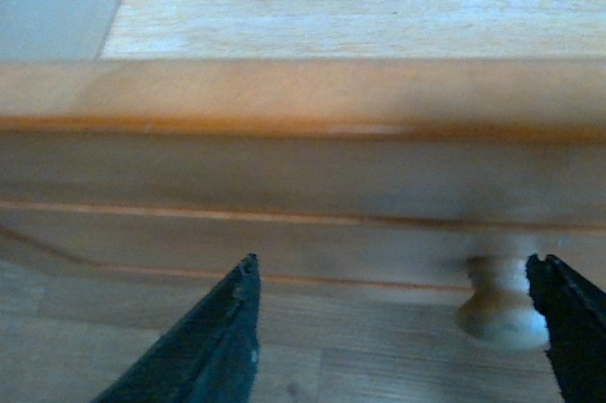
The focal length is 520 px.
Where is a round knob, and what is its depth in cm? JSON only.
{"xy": [501, 306], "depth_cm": 10.8}
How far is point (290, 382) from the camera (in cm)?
44.6
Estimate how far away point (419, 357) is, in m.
0.44
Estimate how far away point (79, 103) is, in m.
0.08
